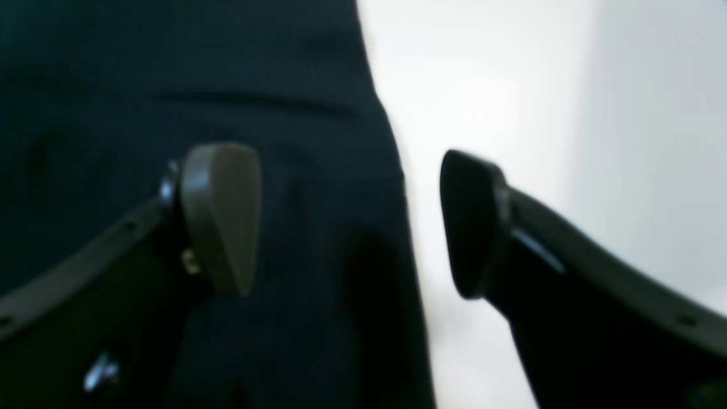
(1) What depth would a depth sensor at the camera report for point [408, 180]? Roughly is fine. Don't use digits.
Solution: seventeen centimetres
(2) i need the depth for point [272, 385]
Roughly is fine. Don't use digits.
Solution: sixteen centimetres
(3) In this picture, how far from the camera is point [182, 0]? Roughly is fine. Don't use digits.
Solution: eighteen centimetres
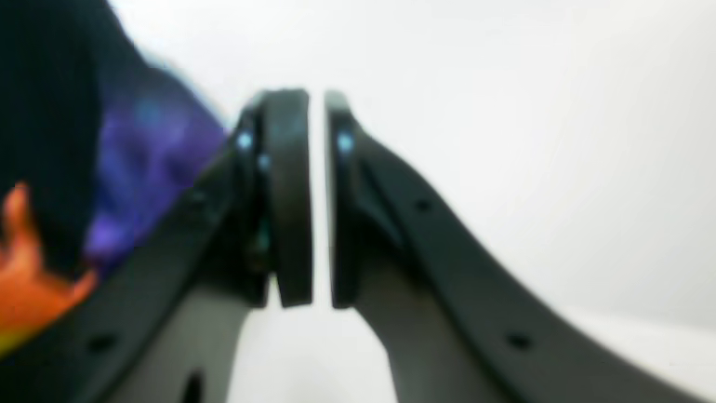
(4) What depth would a depth sensor at the camera report for point [562, 248]? Roughly is fine. Don't use digits.
Solution: twenty-five centimetres
(5) i need the depth for point [218, 222]
Roughly is fine. Don't use digits.
Solution: eight centimetres
(6) In this picture, how far from the camera is point [9, 176]? Roughly is fine. Don't use digits.
Solution: seventeen centimetres
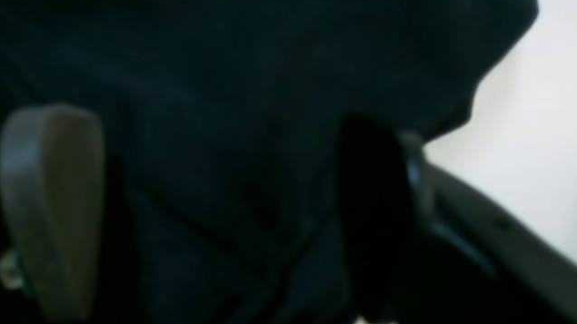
(7) What depth would a depth sensor at the camera report for point [286, 244]? Roughly is fine. Don't use digits.
Solution: fourteen centimetres
(8) i need the depth for point [258, 45]
Roughly is fine. Don't use digits.
Solution: fourteen centimetres
(9) In this picture, how far from the camera is point [535, 93]? Roughly is fine. Don't use digits.
Solution: nineteen centimetres
